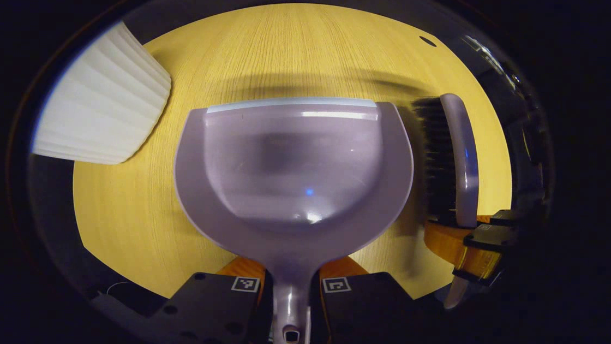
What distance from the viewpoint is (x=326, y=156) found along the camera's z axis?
146mm

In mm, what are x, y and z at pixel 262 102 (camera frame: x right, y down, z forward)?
(-36, -68, 139)

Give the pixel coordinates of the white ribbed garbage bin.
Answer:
(99, 115)

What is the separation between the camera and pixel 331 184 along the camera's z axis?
144 mm

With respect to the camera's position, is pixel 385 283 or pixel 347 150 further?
pixel 347 150

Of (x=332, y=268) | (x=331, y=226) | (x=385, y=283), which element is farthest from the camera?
(x=331, y=226)

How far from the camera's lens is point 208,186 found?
134mm

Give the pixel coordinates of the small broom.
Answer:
(452, 159)

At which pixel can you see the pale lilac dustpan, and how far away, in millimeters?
(295, 175), 144 millimeters

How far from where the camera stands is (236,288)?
62mm

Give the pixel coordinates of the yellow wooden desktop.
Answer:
(128, 219)

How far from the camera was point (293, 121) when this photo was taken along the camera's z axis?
14.4cm

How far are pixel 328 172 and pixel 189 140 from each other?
0.124m

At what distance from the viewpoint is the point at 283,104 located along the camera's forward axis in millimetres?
140

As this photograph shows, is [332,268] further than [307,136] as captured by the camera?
No

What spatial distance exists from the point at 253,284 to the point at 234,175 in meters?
0.101

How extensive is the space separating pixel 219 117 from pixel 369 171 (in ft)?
0.470

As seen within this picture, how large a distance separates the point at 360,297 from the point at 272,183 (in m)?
0.114

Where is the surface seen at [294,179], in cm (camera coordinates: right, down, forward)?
(-0.9, 0.7, 14.4)

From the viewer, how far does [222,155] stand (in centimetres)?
14.1

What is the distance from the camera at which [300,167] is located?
145 mm
